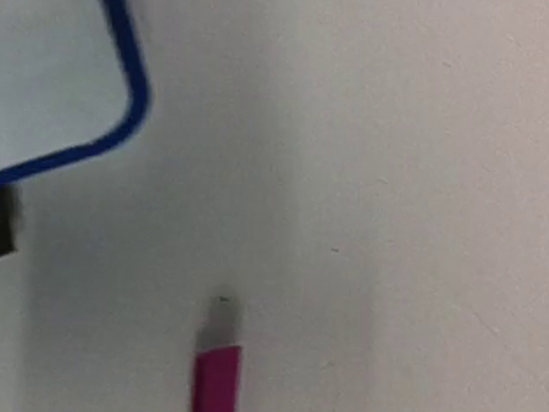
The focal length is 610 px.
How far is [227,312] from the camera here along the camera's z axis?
0.19 metres

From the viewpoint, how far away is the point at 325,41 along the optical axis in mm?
216

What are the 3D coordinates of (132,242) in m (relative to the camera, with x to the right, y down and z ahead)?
(-0.046, 0.012, 0.194)

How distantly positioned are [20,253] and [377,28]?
152mm

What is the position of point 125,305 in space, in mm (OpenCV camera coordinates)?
(-48, 33, 190)

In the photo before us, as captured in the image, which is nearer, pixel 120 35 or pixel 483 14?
pixel 120 35

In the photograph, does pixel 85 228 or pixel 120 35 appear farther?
pixel 85 228

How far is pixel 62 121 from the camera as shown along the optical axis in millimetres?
167

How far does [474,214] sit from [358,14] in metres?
0.08

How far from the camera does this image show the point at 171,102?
0.20 m

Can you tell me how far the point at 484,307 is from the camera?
206mm

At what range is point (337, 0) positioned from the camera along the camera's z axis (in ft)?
0.72

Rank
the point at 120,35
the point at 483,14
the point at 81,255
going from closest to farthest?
1. the point at 120,35
2. the point at 81,255
3. the point at 483,14

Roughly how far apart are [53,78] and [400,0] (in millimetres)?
137

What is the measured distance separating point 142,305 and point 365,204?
0.270 ft

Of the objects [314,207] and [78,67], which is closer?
[78,67]

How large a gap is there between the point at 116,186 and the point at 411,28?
12.5cm

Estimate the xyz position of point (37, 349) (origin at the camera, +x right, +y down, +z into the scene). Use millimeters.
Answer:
(-77, 48, 184)

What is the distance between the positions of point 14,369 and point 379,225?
132mm

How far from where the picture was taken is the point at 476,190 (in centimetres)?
21.3

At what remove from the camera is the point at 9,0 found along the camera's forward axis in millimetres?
131

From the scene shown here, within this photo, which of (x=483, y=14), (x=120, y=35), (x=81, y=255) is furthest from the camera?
(x=483, y=14)

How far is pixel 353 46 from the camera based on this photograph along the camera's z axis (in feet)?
0.71
